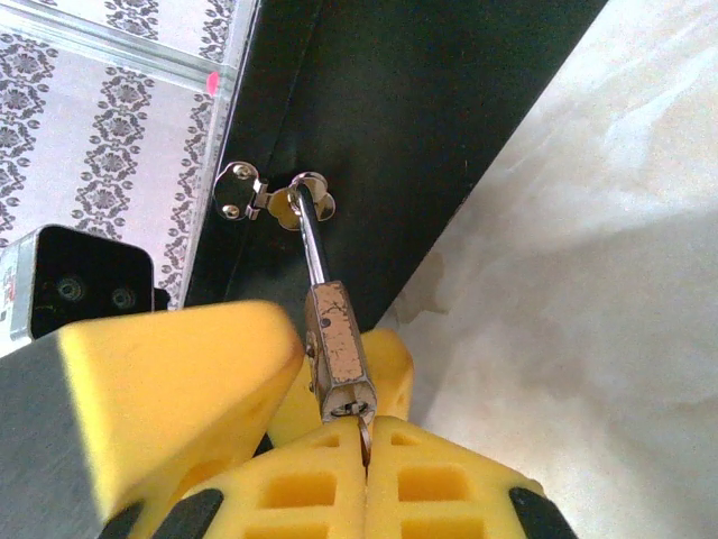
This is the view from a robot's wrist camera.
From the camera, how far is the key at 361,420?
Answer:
approximately 87 mm
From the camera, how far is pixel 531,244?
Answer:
approximately 127 mm
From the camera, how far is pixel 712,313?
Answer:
approximately 82 mm
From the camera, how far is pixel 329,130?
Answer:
approximately 129 mm
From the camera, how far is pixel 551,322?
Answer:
approximately 116 mm
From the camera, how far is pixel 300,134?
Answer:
approximately 129 mm
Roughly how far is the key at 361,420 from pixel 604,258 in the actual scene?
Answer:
approximately 69 mm
